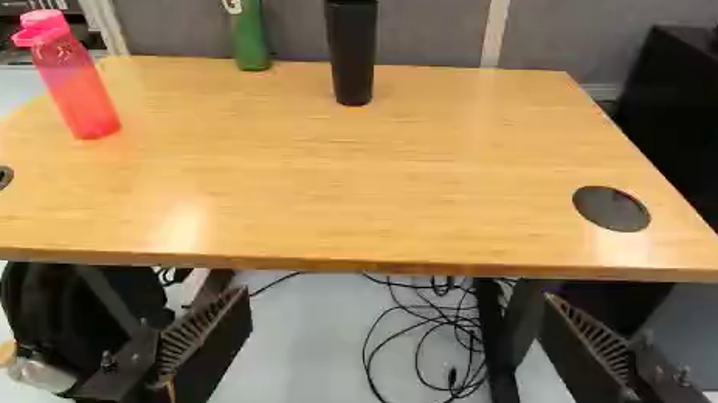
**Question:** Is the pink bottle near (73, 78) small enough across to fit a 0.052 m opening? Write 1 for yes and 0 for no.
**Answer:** 0

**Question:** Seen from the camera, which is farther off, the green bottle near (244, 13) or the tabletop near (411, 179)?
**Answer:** The green bottle.

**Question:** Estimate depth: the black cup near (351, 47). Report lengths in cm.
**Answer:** 60.7 cm.

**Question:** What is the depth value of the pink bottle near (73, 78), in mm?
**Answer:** 501 mm.

